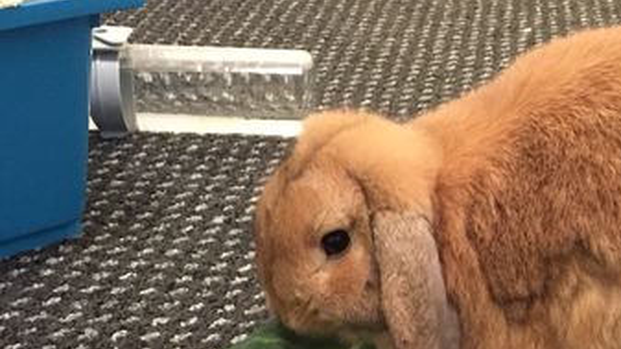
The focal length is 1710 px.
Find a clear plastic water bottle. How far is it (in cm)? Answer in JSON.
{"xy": [196, 87], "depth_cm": 121.4}
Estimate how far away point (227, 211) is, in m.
1.08
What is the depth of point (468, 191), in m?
0.84
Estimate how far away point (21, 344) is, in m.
0.94
